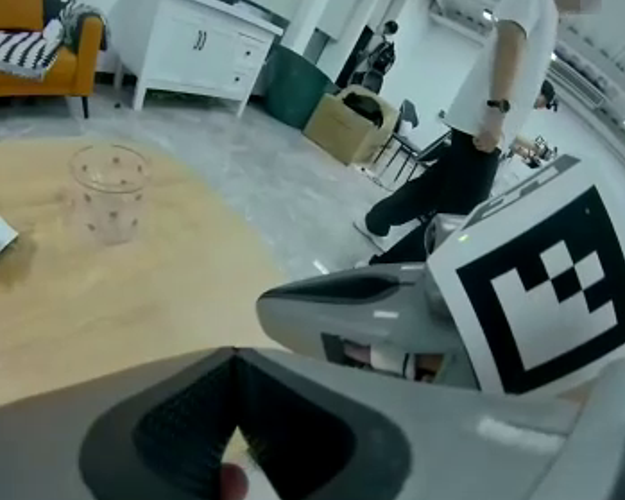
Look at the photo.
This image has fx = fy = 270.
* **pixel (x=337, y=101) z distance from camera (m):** 2.34
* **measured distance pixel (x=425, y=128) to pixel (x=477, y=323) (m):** 5.69
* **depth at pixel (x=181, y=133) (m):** 1.41
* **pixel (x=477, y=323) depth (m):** 0.09
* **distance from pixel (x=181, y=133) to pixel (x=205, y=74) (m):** 0.53
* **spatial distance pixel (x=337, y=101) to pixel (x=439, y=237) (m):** 2.58
